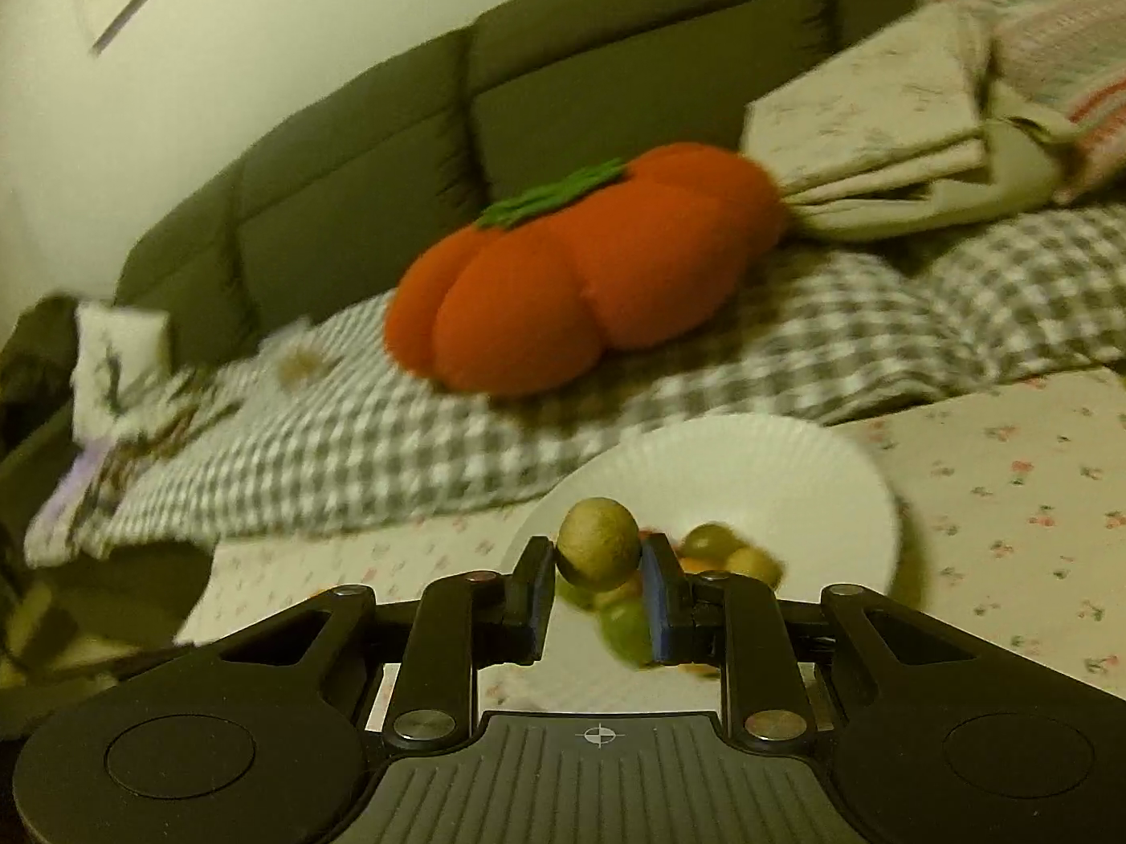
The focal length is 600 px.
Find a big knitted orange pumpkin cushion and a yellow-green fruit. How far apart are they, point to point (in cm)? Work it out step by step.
Big knitted orange pumpkin cushion: at (513, 312), depth ≈ 40.3 cm
Yellow-green fruit: at (598, 540), depth ≈ 13.1 cm
Difference in the image plane ≈ 11.2 cm
Depth difference = 40.3 - 13.1 = 27.2 cm
Total distance = sqrt(difference in the image plane^2 + depth difference^2) = sqrt(11.2^2 + 27.2^2) = 29.4 cm
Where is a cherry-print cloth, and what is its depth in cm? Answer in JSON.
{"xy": [1062, 537], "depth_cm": 23.4}
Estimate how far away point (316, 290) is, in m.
1.014
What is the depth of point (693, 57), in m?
0.738
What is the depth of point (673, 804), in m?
0.046
